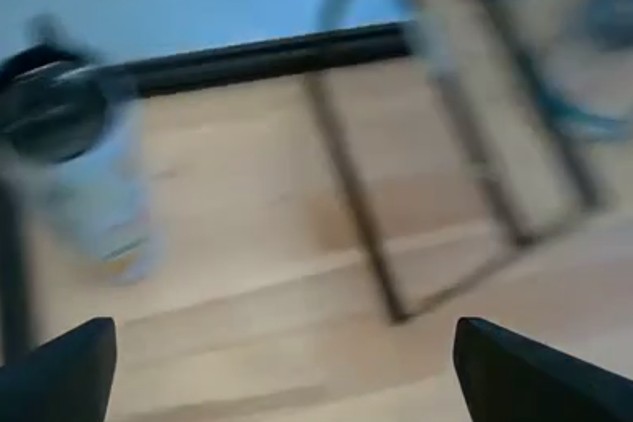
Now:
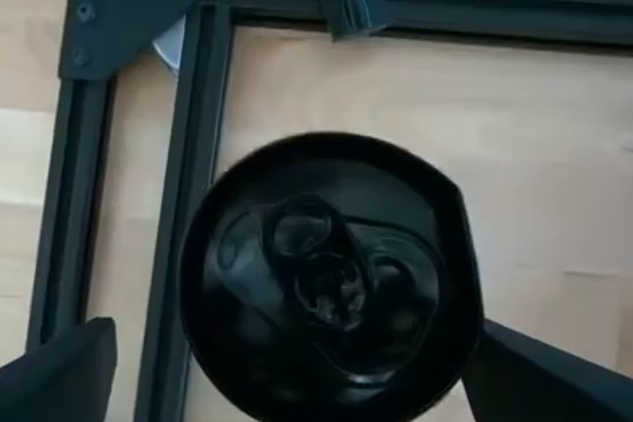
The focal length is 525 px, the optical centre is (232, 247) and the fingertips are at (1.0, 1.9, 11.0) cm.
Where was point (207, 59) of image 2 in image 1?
[2, 138]
